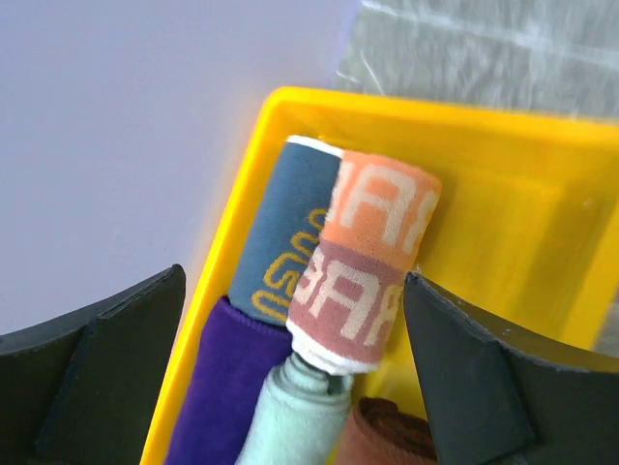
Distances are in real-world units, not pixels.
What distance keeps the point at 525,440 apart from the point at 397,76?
29.3cm

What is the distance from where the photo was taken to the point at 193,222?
0.292 metres

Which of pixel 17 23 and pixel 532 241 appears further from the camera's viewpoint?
pixel 532 241

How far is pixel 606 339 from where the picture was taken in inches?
7.88

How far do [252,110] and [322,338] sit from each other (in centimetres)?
18.4

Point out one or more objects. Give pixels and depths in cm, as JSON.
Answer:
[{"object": "yellow tray", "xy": [522, 184], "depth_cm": 23.2}]

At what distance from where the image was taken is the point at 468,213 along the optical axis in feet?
0.814

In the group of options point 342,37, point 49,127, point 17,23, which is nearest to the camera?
point 17,23

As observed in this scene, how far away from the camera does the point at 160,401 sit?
0.974 ft

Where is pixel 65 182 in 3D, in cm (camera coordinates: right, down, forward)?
(-13.9, -3.0, 21.5)

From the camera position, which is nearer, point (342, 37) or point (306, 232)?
point (306, 232)

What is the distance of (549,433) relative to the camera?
0.061m

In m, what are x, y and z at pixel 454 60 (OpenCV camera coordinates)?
(0.109, -0.130, 0.280)

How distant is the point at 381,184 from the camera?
22.5 centimetres

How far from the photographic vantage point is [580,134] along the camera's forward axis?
173mm

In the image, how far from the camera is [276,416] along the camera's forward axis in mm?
240

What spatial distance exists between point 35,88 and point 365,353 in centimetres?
23.1

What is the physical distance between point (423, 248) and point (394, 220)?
0.052 m
